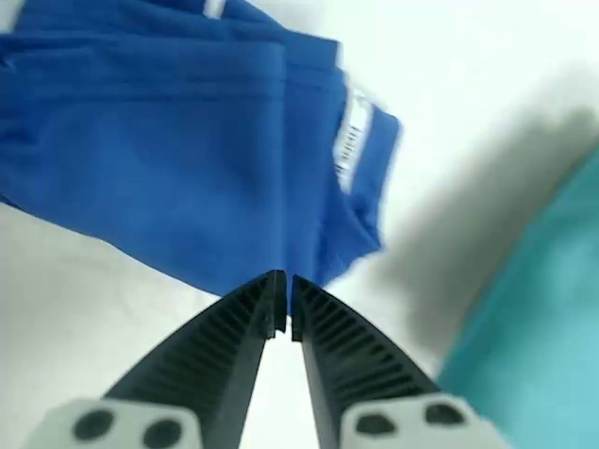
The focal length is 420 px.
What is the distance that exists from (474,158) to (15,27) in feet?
0.61

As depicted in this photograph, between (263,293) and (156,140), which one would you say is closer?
(263,293)

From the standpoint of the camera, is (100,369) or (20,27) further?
(100,369)

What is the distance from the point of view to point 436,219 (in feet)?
0.61

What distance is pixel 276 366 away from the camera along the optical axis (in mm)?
201

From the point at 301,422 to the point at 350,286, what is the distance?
74 millimetres

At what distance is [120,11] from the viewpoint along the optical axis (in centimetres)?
16.0

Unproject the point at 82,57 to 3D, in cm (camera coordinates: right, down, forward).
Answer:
(-8.0, -6.1, 15.8)

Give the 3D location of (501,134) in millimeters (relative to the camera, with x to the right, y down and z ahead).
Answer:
(85, -38, 178)

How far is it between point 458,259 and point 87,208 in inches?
6.19

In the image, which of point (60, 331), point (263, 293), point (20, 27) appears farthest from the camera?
point (60, 331)

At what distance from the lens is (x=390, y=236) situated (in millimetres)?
187

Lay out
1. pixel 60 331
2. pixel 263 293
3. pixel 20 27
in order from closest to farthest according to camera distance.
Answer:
pixel 263 293 → pixel 20 27 → pixel 60 331

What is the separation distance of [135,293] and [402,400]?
0.469ft

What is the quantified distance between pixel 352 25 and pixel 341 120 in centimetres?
3.7

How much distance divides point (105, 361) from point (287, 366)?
8.3 cm

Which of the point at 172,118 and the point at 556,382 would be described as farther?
the point at 172,118

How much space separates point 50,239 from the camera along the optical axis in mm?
183

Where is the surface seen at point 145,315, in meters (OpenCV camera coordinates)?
(-0.069, 0.041, 0.192)

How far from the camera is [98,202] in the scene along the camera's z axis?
16.6 centimetres

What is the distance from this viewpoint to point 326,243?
0.18 m

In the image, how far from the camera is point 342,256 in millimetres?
178

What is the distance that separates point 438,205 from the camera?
18.4cm
